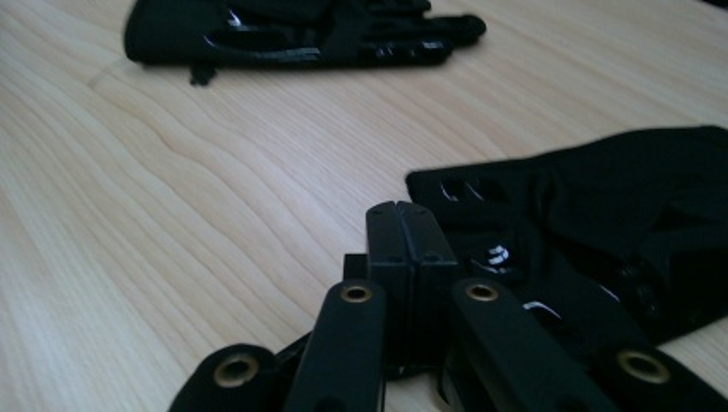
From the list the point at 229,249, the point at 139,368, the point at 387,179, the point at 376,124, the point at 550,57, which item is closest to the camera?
the point at 139,368

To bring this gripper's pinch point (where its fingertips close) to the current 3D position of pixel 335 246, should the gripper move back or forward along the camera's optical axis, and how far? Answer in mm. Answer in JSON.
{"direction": "forward", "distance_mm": 55}

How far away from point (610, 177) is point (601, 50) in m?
0.122

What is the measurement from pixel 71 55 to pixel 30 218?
11.9cm

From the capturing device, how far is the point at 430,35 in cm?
23.8

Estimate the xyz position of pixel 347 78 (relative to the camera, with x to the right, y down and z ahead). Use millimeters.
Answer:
(-10, -78, 229)

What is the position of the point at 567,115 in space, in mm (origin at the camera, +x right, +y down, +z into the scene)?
(121, -53, 220)

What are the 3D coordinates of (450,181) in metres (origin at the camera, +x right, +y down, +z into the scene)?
(0.043, -0.012, 0.183)

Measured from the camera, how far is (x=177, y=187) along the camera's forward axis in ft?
0.592

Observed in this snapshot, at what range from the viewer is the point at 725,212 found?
169 millimetres

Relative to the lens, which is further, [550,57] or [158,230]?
[550,57]

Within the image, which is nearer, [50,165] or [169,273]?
[169,273]

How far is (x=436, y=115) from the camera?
215mm

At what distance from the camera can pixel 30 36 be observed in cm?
23.6

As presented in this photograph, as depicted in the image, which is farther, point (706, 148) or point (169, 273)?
point (706, 148)

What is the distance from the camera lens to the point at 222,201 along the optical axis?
177mm

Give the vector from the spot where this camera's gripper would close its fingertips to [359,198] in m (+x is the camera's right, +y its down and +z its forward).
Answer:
(-0.011, -0.010, 0.070)

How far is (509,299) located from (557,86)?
0.213 meters

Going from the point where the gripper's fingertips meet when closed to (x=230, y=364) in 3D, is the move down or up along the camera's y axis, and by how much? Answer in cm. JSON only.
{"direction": "down", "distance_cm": 1.8}

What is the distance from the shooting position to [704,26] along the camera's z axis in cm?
27.6

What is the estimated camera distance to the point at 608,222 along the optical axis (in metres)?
0.167

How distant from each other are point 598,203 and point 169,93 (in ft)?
0.773

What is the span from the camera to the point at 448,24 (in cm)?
24.1

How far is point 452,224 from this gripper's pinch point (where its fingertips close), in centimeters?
6.1

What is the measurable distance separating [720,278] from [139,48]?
0.981 ft

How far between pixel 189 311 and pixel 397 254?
4.28 inches

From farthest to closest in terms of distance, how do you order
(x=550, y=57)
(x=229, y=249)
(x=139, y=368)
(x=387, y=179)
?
(x=550, y=57) > (x=387, y=179) > (x=229, y=249) > (x=139, y=368)
